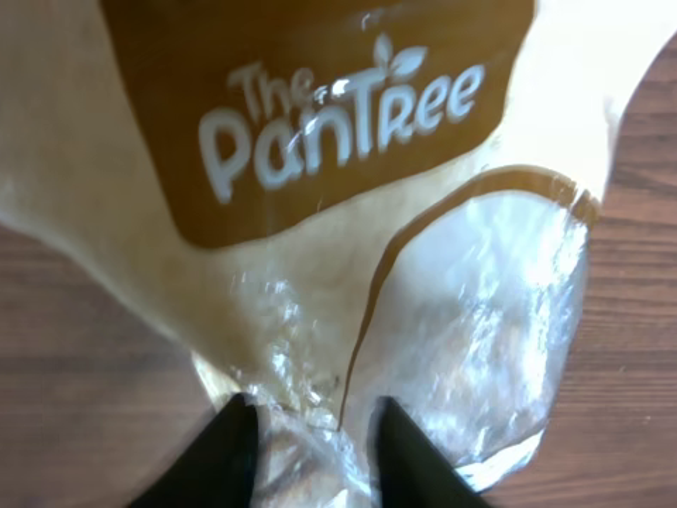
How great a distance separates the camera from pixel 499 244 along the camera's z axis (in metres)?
0.127

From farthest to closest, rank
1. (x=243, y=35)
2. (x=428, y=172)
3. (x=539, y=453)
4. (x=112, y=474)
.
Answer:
(x=539, y=453) > (x=112, y=474) > (x=428, y=172) > (x=243, y=35)

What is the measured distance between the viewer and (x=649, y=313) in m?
0.165

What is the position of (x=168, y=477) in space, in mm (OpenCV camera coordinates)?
(-23, 30, 60)

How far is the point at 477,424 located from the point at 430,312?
47mm

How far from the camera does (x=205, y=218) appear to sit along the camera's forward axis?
0.373 feet

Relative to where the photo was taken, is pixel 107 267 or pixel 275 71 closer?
pixel 275 71

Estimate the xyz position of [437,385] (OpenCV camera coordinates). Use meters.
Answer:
(0.031, 0.041, 0.143)

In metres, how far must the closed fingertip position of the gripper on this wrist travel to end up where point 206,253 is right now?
0.050

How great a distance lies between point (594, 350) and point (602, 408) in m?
0.043

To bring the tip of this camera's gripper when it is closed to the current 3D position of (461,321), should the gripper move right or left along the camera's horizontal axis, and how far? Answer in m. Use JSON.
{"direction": "right", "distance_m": 0.042}

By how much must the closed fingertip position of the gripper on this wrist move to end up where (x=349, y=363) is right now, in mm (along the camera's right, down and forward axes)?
(9, -1, 43)

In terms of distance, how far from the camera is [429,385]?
0.143 metres

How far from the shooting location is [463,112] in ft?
0.347

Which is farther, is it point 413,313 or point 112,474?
point 112,474

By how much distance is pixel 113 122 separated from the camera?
9.9 cm

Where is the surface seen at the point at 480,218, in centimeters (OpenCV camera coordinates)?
(3.7, -0.9, 12.2)

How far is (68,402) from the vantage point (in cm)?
15.8

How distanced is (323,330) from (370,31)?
0.257 feet

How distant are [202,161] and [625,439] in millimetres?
226

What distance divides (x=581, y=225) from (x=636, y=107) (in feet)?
0.107

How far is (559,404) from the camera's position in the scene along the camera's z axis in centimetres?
19.4

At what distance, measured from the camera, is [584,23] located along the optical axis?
0.330 ft

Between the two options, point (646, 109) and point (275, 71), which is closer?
point (275, 71)

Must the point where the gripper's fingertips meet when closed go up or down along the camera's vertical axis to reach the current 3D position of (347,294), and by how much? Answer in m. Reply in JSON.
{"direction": "up", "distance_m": 0.023}

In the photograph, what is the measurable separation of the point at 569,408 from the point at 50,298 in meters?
0.200

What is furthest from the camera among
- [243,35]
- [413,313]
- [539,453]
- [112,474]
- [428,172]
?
[539,453]
